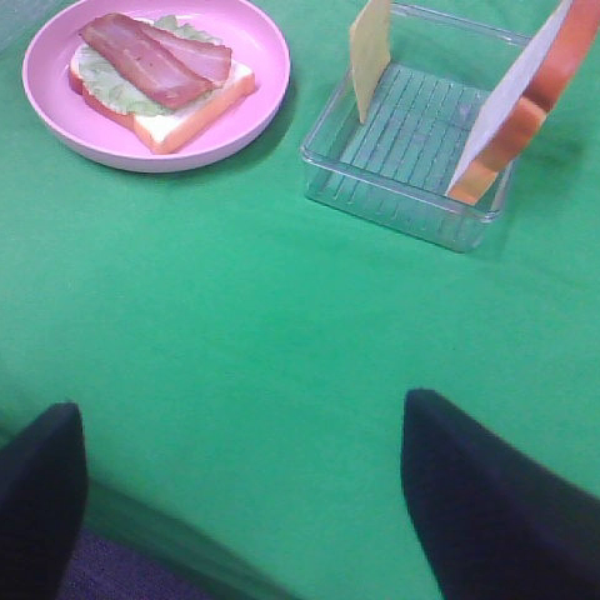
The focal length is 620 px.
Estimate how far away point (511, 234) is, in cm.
43.6
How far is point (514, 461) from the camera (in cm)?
9.0
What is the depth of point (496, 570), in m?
0.08
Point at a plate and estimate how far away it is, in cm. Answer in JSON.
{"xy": [236, 21], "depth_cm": 53.7}
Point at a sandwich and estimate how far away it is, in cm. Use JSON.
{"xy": [161, 78], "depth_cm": 47.4}
